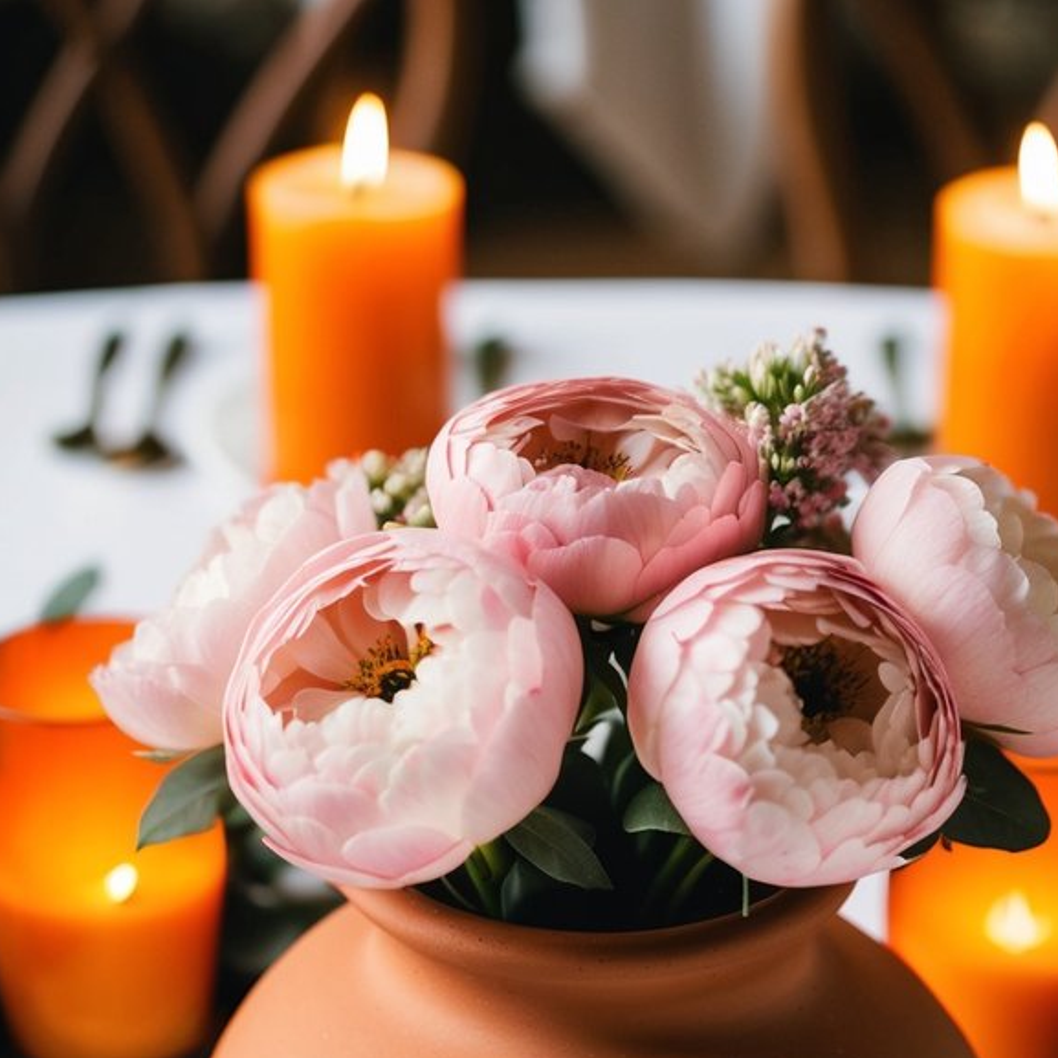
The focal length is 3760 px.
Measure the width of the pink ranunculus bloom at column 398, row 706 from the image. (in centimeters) That'd be about 8.5 centimeters.
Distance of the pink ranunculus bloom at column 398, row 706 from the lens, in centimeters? About 86.3 centimeters.
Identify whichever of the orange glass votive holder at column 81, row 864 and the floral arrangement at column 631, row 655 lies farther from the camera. The orange glass votive holder, I'd say.
